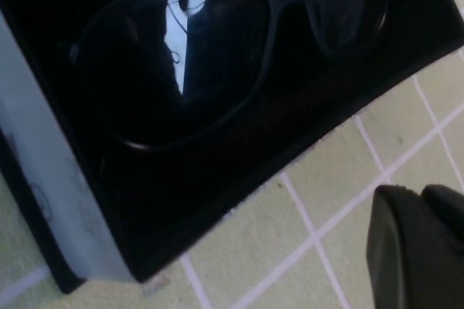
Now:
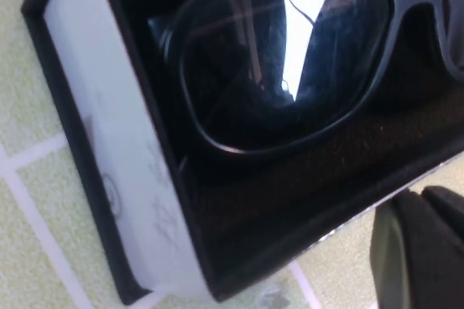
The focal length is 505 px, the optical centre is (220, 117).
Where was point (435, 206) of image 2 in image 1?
on the gripper
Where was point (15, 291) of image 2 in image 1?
out of view
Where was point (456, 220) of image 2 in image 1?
on the gripper
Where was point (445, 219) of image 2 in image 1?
on the gripper
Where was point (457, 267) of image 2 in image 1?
on the gripper
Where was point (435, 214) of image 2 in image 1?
on the gripper
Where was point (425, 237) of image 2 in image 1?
on the gripper
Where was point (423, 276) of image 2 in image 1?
on the gripper
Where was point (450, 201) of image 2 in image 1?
on the gripper
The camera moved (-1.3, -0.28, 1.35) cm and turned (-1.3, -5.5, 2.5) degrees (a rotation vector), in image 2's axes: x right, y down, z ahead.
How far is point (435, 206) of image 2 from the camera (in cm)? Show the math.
Same point in image 1: it moves with the camera, so can't triangulate
Depth by eye: about 10.0 cm
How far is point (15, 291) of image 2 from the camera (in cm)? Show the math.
Same point in image 1: out of view, so can't triangulate
Depth by eye: about 9.8 cm
